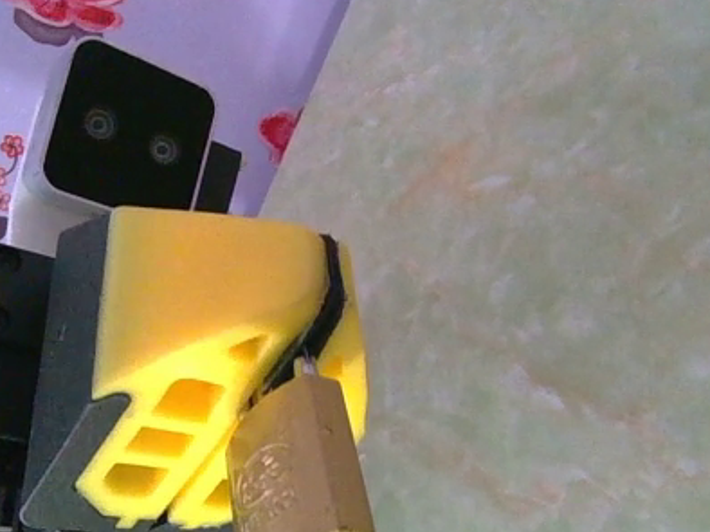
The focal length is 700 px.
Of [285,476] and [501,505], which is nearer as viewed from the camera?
[285,476]

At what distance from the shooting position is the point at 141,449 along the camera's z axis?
0.12 metres

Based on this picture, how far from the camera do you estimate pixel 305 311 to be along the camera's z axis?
105 mm

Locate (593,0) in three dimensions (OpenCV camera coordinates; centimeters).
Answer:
(11.1, -12.4, 34.3)

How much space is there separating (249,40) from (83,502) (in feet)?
2.02

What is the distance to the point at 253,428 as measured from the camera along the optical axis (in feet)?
0.35

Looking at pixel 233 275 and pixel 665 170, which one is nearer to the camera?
pixel 233 275

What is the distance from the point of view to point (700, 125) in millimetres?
266

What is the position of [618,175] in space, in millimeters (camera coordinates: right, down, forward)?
(105, -36, 290)

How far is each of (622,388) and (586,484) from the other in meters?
0.04

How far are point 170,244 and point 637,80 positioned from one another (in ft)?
0.82

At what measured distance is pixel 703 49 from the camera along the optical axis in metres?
0.28

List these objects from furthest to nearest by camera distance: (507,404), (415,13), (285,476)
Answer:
(415,13) > (507,404) > (285,476)

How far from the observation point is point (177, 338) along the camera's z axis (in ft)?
0.34

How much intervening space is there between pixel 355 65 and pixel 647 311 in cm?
36.3

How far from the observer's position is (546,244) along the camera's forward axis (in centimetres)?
30.9

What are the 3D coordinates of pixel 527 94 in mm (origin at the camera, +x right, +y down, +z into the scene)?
(85, -85, 360)

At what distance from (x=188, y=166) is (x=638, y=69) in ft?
0.67

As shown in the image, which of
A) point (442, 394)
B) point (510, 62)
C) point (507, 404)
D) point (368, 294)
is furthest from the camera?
point (368, 294)

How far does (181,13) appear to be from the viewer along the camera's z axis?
645 millimetres

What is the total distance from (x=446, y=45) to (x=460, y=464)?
26.6 centimetres

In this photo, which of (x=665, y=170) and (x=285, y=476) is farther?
(x=665, y=170)

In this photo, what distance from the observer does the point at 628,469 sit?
0.24 meters
